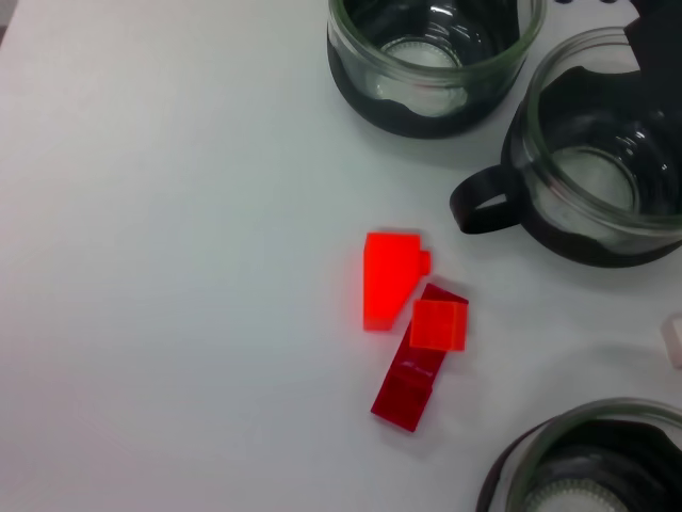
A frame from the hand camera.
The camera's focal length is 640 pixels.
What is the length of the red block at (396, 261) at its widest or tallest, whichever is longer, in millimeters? 31
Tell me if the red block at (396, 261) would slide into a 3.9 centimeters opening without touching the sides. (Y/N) Y
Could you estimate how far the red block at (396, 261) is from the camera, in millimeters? 229
